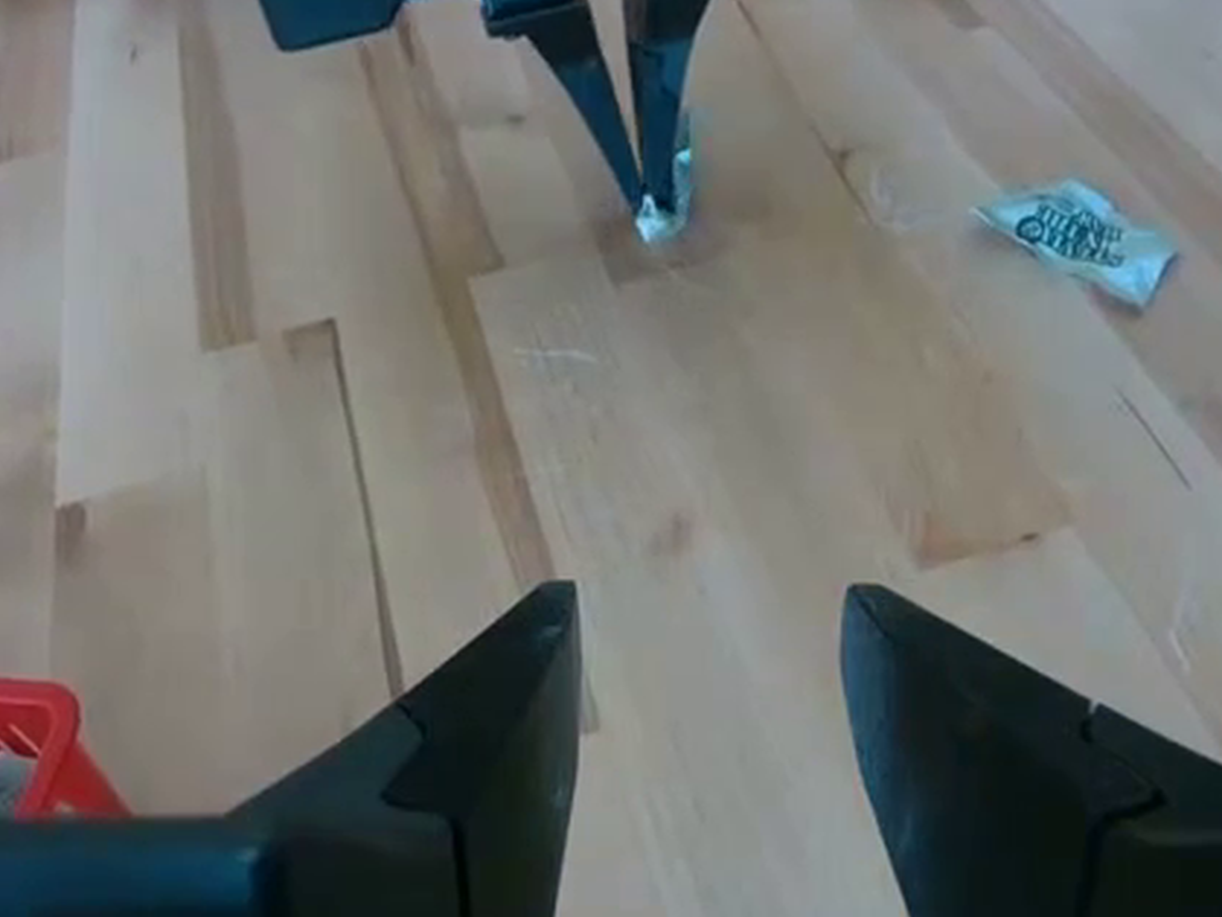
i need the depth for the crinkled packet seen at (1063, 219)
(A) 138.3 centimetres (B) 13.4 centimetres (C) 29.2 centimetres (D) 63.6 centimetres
C
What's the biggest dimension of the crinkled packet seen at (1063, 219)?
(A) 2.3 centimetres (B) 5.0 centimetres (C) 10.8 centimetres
B
